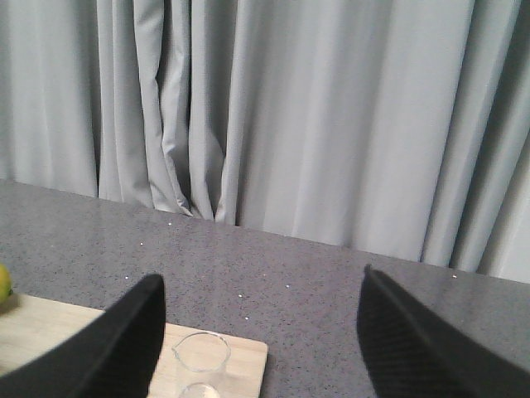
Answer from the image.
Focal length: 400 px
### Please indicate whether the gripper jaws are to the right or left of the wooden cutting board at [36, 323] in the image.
right

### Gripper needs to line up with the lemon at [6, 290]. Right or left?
left

